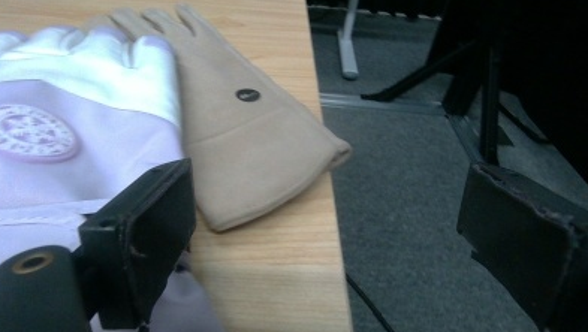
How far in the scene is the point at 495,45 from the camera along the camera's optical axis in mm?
1057

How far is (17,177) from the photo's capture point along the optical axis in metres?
0.105

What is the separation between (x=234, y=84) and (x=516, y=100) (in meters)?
1.505

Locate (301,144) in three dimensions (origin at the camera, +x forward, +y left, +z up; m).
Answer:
(0.166, -0.004, 0.011)

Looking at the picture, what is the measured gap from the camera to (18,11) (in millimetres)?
284

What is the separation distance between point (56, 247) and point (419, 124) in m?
1.334

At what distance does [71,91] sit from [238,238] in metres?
0.096

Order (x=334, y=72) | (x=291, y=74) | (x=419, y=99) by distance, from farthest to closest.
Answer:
(x=334, y=72) > (x=419, y=99) > (x=291, y=74)

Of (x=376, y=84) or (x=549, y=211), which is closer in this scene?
(x=549, y=211)

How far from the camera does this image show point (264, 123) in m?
0.178

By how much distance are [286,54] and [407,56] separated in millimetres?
1654

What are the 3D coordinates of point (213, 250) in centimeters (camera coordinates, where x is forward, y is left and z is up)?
(13.4, 3.3, -3.5)

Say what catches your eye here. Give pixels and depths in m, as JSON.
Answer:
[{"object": "grey floor", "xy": [428, 169], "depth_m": 1.089}]

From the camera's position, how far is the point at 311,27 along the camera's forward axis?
6.099 feet

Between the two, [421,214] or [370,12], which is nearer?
[421,214]

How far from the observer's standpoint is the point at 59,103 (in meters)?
0.131

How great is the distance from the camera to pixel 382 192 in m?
0.995

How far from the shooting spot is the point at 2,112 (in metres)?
0.117
